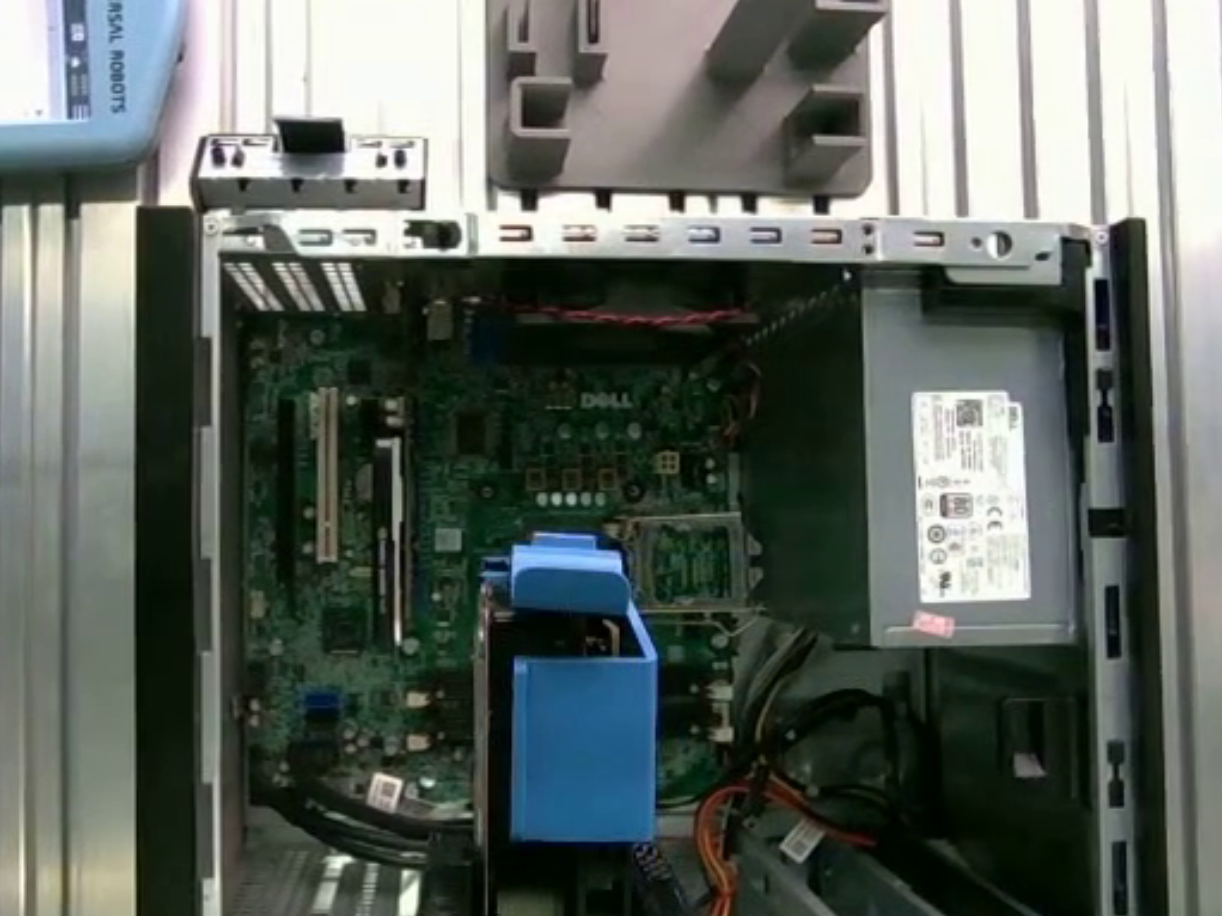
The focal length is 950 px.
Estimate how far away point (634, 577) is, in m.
0.473
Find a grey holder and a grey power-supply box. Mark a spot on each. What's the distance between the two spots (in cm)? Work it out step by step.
Grey holder: at (680, 51), depth ≈ 50.3 cm
Grey power-supply box: at (914, 465), depth ≈ 34.6 cm
Offset in the image plane ≈ 23.3 cm
Depth offset = 50.3 - 34.6 = 15.7 cm
Straight-line distance = sqrt(offset in the image plane^2 + depth offset^2) = sqrt(23.3^2 + 15.7^2) = 28.1 cm
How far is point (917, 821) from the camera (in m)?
0.476
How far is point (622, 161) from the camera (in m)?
0.498
